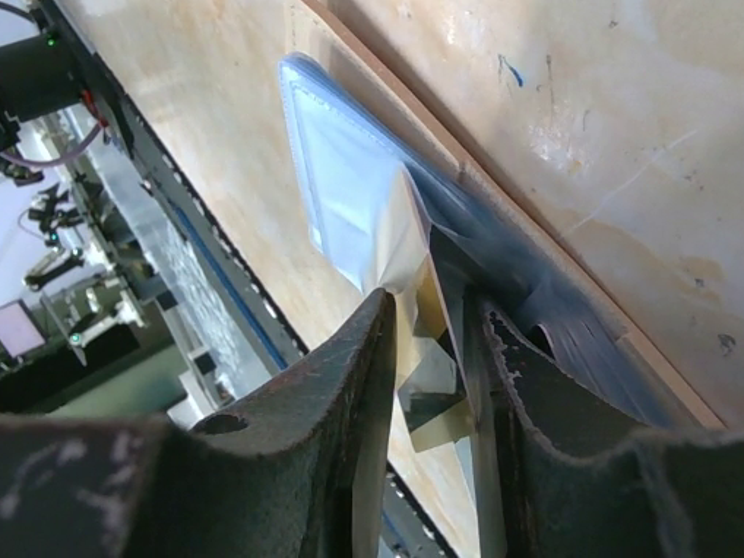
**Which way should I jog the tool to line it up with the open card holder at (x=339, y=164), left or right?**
left

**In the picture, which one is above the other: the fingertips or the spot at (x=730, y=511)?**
the fingertips

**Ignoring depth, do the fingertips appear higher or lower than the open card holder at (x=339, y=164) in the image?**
lower

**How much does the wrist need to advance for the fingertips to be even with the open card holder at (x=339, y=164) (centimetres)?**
2.8 cm

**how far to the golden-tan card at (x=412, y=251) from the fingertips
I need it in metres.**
0.016 m

